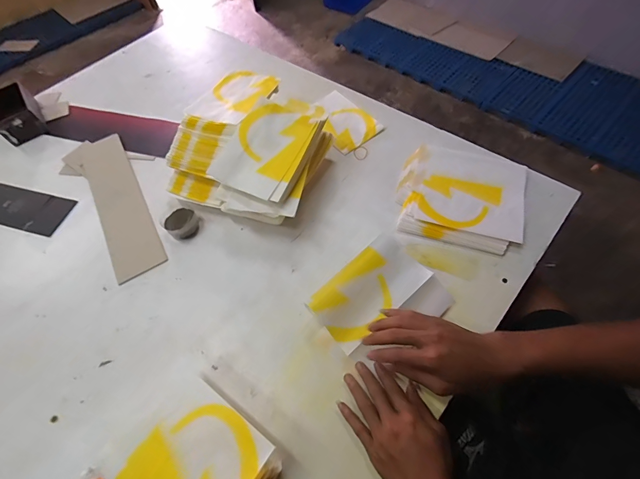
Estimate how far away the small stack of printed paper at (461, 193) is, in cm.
60.9
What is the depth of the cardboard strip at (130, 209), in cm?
69.8
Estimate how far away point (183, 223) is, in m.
0.611
